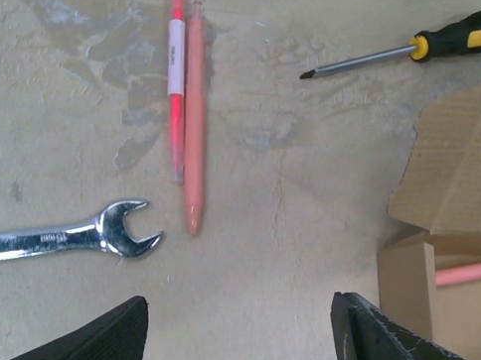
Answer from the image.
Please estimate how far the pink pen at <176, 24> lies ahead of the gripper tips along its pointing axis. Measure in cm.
Approximately 18.5 cm.
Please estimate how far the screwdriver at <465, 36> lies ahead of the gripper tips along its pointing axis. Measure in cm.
Approximately 24.5 cm.
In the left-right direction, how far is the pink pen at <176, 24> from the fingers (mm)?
It comes to 48 mm to the left.
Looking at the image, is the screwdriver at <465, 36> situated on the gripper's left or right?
right
